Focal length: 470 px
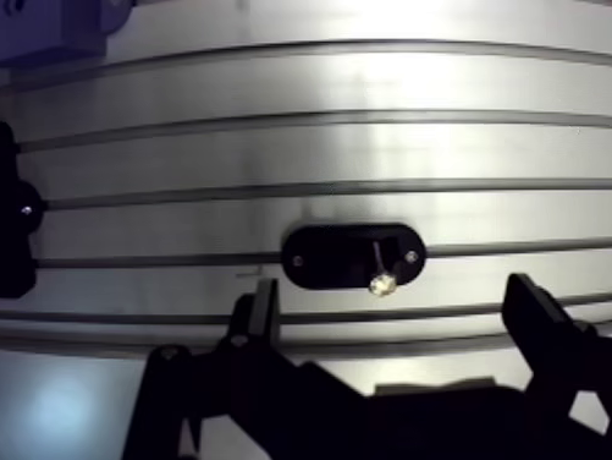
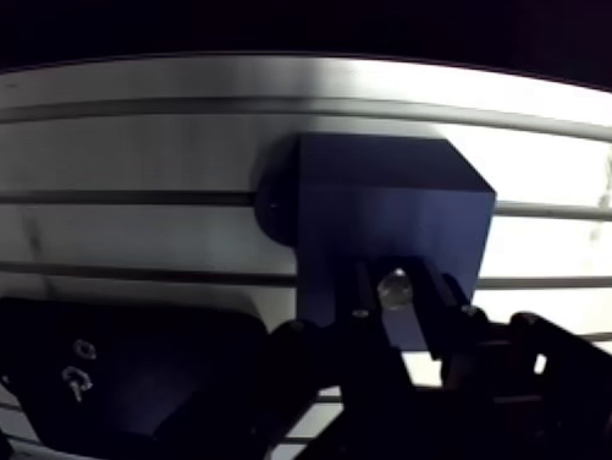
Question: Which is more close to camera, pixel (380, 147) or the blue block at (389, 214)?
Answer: Pretty sure it's the blue block at (389, 214).

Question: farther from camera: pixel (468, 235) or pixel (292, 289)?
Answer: It's pixel (292, 289).

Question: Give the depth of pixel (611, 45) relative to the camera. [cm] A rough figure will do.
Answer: Around 20 centimetres.

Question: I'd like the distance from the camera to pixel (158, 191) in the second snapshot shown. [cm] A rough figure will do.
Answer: The camera is 25 centimetres from pixel (158, 191) in the second snapshot shown.

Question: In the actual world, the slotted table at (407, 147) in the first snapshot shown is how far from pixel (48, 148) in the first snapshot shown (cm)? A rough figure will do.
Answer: Somewhere around 28 centimetres.

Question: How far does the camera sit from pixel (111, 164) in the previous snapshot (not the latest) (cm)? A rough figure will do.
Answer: It's roughly 33 centimetres from the lens.

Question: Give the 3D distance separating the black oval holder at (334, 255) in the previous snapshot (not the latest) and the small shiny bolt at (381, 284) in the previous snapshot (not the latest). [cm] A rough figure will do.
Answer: Roughly 5 centimetres.

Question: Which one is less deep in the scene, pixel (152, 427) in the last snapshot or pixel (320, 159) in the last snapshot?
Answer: Closer: pixel (320, 159) in the last snapshot

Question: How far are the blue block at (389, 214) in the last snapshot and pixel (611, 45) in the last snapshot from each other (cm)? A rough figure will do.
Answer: Straight line: 17 centimetres.

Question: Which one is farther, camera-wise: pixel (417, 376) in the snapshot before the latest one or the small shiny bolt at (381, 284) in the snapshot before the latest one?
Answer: Farther: pixel (417, 376) in the snapshot before the latest one

